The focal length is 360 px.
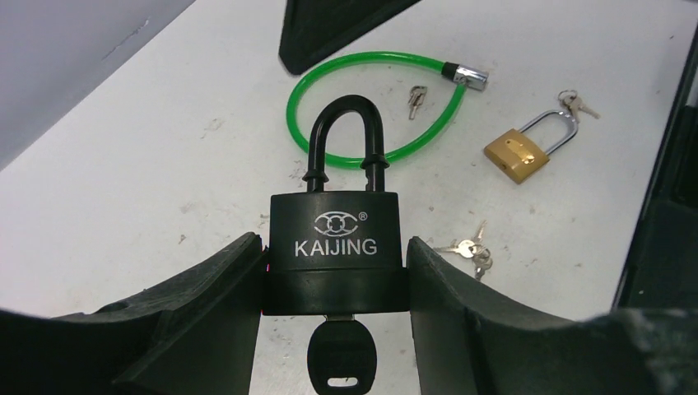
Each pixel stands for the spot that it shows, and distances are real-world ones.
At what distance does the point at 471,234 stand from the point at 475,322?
0.33 m

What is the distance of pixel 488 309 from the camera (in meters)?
0.07

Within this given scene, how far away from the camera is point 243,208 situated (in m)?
0.41

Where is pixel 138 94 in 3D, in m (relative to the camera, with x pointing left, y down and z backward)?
(0.298, -0.154, -0.505)

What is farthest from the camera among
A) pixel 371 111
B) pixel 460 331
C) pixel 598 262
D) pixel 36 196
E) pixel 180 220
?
pixel 36 196

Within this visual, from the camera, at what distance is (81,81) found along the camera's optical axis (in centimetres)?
52.4

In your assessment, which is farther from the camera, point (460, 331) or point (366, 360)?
point (366, 360)

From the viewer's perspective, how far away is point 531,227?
0.38 metres

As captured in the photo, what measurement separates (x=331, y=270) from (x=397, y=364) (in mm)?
241

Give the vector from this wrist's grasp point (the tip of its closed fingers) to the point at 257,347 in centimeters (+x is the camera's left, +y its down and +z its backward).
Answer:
(8.2, 12.5, -19.5)

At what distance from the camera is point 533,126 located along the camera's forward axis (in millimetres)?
435

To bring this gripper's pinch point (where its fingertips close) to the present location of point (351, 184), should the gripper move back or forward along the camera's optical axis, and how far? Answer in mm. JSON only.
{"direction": "forward", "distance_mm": 268}

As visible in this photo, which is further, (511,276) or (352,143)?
(352,143)

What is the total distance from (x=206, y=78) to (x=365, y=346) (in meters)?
0.49

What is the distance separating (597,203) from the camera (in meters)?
0.39

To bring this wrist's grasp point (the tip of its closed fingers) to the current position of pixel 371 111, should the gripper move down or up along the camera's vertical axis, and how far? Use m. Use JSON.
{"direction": "up", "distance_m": 0.058}

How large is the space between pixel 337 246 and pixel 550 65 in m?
0.48

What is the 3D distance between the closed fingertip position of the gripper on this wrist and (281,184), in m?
0.29

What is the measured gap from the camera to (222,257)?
0.11 meters

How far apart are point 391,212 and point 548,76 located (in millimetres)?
445

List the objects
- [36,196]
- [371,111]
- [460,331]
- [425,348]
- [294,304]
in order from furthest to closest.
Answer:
[36,196], [371,111], [294,304], [425,348], [460,331]

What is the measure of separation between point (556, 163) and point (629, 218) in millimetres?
92

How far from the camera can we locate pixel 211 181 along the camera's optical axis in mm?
432

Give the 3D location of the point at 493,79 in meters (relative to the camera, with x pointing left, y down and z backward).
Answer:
(-0.195, -0.163, -0.473)

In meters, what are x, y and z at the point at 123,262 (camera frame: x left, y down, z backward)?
(0.250, 0.067, -0.394)

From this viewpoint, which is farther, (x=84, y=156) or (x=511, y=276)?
(x=84, y=156)

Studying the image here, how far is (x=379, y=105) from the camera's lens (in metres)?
0.47
